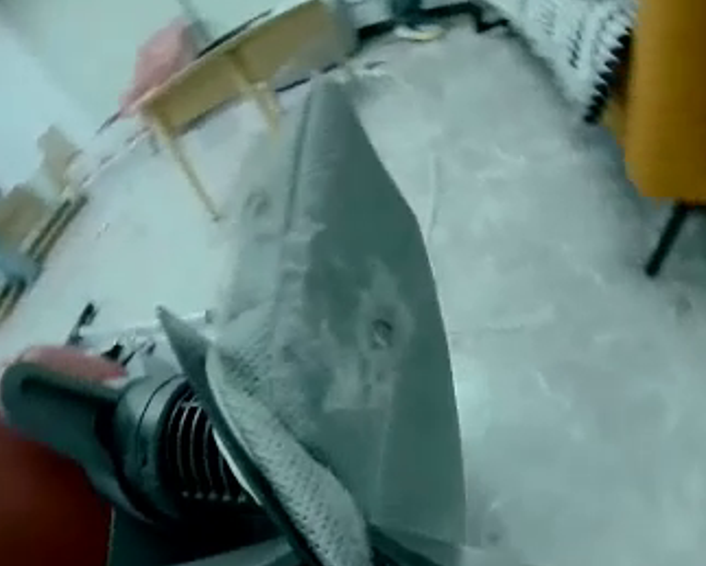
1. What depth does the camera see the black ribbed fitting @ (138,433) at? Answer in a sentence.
From the viewpoint of this photo, the black ribbed fitting @ (138,433) is 9.3 centimeters away.
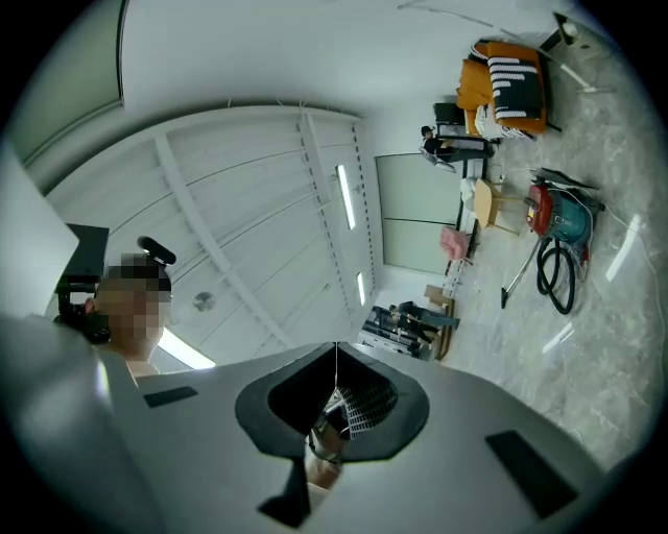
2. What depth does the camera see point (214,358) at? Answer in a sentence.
From the viewpoint of this photo, point (214,358) is 153.3 centimeters away.
